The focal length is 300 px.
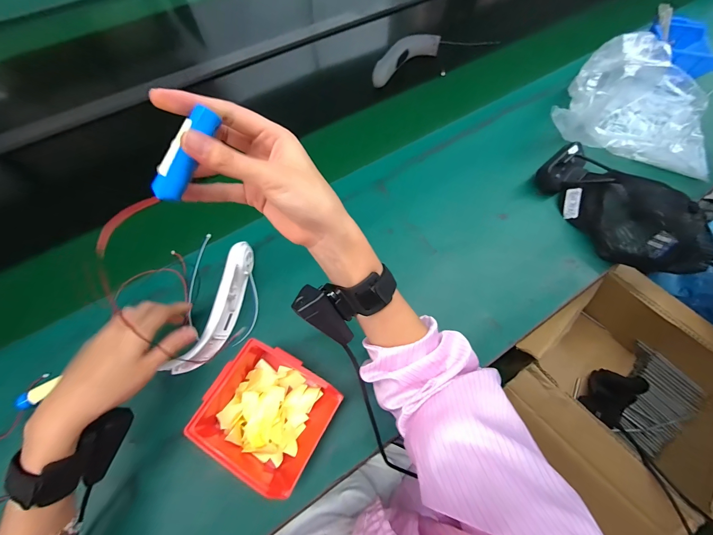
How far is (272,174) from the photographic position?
0.224 metres

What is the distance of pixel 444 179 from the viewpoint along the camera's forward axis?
58.1cm

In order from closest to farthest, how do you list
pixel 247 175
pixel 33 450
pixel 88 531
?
pixel 247 175 < pixel 33 450 < pixel 88 531

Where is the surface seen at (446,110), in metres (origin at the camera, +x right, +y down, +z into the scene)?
(0.223, -0.391, 0.754)

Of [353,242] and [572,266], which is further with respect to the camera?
[572,266]

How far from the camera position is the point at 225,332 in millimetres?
437

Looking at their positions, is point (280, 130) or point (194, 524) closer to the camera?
point (280, 130)

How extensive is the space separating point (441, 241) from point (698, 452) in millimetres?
587

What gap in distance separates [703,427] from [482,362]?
0.508 m

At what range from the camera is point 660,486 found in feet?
1.512

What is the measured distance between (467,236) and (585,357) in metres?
0.433

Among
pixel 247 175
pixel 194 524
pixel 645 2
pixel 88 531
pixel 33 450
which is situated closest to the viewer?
pixel 247 175

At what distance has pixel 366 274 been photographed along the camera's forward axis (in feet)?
0.916

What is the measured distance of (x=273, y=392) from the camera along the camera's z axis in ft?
1.268

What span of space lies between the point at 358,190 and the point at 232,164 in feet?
1.110

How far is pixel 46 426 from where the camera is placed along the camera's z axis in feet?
0.852

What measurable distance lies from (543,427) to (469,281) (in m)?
0.290

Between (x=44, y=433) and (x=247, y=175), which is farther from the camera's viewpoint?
(x=44, y=433)

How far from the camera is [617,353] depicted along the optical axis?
683mm

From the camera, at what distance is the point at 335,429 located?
15.42 inches

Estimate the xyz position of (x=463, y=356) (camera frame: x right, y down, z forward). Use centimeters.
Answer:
(11.4, 9.5, 32.3)

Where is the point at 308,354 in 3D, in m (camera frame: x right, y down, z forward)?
(-0.068, 0.124, 0.433)

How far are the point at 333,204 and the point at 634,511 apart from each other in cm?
64.6
